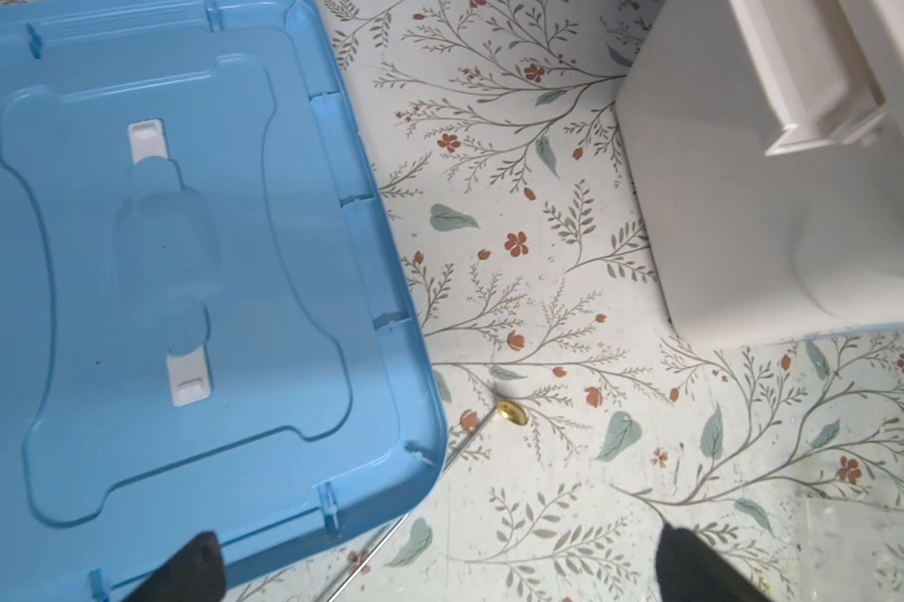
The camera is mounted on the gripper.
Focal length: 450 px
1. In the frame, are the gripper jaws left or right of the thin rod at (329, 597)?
Right
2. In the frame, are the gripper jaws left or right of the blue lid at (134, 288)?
Right
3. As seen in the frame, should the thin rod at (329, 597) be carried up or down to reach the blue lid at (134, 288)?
Up
